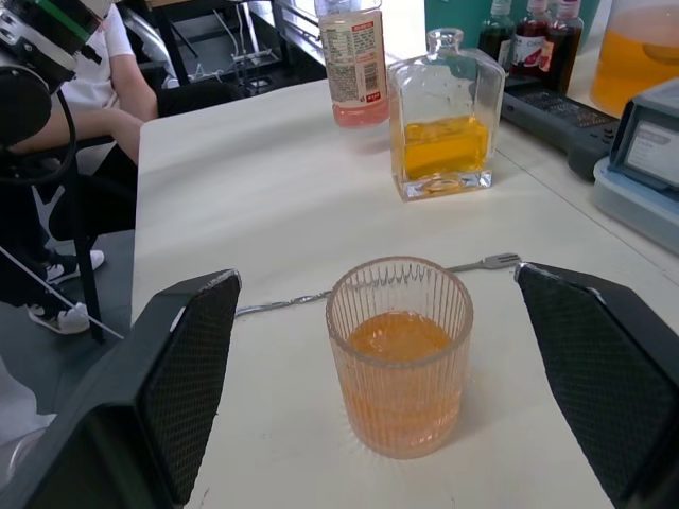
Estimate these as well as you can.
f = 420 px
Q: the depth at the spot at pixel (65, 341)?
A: 1287 millimeters.
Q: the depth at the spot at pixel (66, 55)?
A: 350 millimeters.
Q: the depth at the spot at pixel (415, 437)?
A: 219 millimeters.
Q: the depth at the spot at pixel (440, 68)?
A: 350 millimeters.
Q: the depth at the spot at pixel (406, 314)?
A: 235 millimeters.
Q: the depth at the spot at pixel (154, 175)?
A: 495 millimeters.
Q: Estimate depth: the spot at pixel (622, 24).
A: 443 millimeters.
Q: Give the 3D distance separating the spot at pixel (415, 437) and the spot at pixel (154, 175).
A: 424 millimeters.
